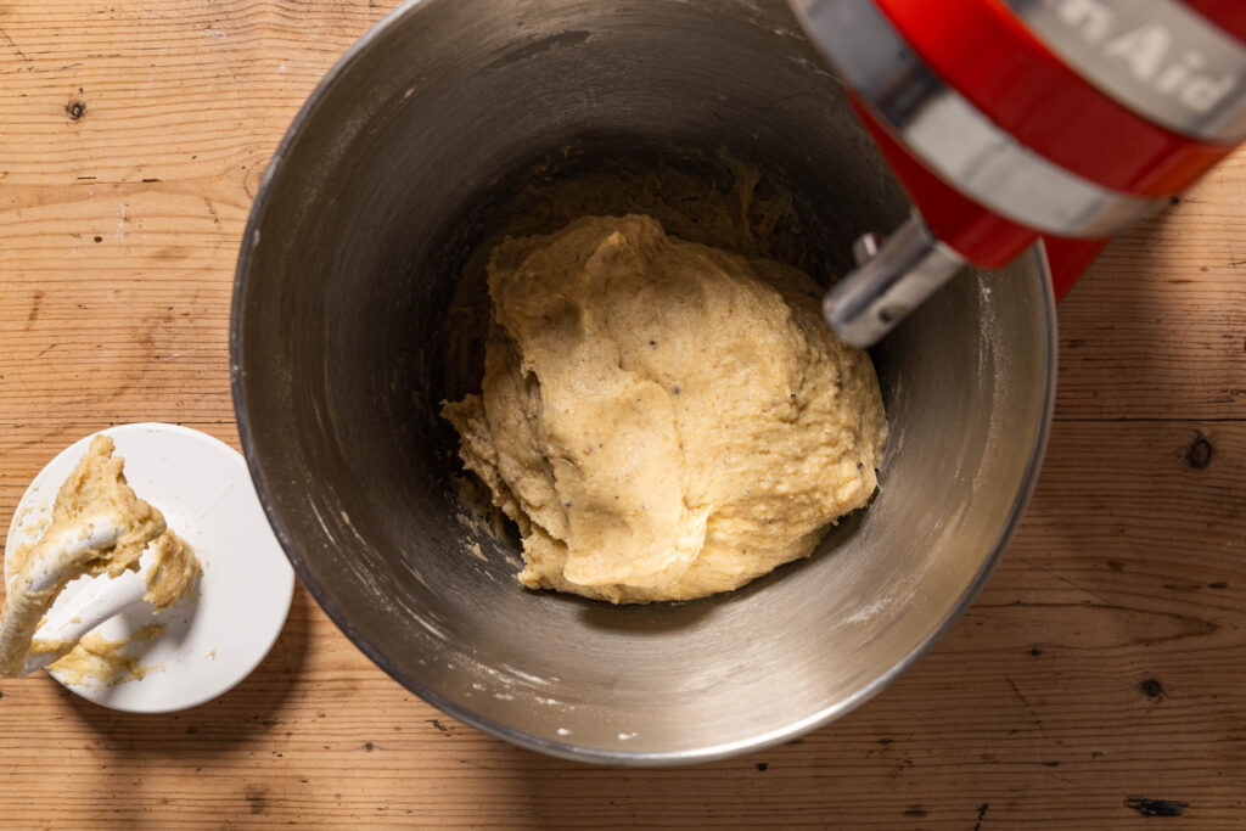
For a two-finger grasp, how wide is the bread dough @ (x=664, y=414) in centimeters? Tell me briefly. Side to side, the width of the bread dough @ (x=664, y=414) is about 13.7 centimeters.
